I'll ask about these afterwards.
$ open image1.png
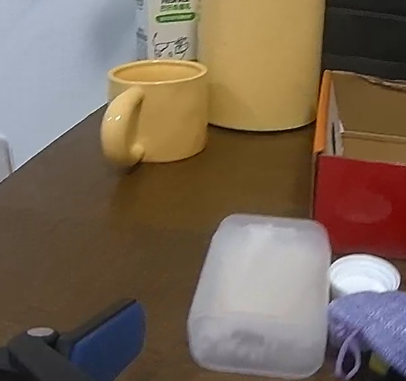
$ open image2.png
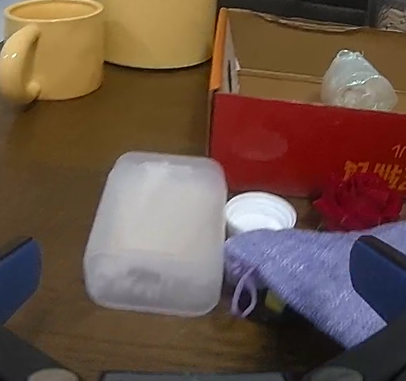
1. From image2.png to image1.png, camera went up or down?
up
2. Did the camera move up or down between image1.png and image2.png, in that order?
down
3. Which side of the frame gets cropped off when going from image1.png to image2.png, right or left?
left
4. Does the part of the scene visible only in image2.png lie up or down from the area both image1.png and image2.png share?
down
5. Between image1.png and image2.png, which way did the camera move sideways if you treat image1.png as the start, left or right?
right
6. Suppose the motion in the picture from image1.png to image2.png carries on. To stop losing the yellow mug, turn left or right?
left
